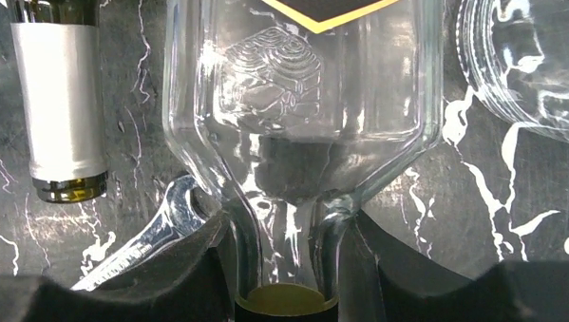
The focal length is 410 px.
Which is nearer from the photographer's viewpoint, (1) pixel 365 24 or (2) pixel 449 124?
(1) pixel 365 24

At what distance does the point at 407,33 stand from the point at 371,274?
0.171ft

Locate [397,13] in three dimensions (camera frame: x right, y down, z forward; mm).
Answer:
(25, -32, 88)

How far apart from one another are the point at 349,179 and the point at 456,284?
0.127 feet

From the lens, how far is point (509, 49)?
181mm

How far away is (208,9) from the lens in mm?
88

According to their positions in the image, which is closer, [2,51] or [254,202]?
[254,202]

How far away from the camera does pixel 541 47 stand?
179mm

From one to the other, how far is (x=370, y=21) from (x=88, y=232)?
0.19 m

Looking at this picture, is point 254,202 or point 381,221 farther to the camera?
point 381,221

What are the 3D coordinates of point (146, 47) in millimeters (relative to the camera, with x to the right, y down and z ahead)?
(-66, -55, 198)

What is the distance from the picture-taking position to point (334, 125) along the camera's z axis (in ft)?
0.31

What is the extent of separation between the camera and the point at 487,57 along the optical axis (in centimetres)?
18.3

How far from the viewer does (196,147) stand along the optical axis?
0.322ft

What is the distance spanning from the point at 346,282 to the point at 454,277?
4.0cm

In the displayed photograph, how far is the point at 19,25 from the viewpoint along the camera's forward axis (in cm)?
14.5

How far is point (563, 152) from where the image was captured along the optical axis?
19.0cm
